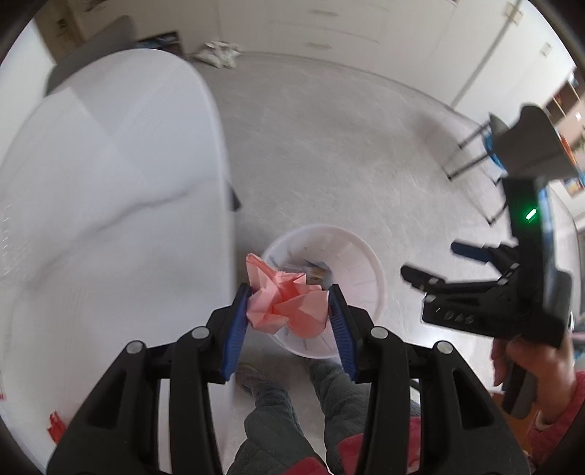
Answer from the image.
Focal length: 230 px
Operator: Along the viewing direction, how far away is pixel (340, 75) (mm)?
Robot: Roughly 1286mm.
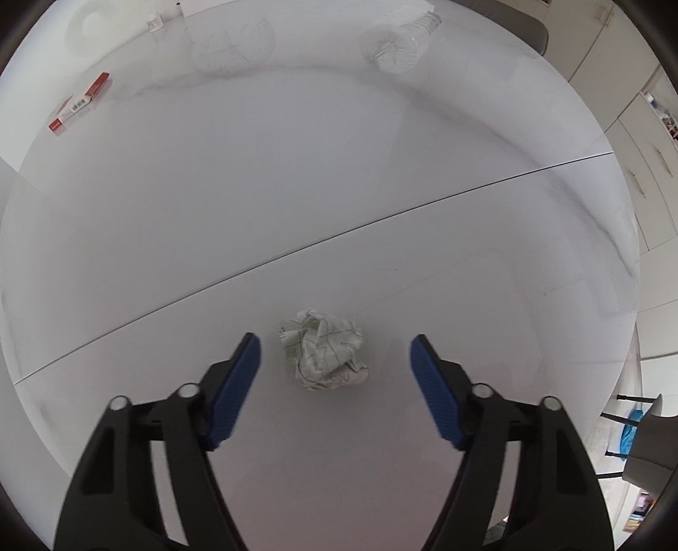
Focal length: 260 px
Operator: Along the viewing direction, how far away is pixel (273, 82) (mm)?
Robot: Roughly 213mm.
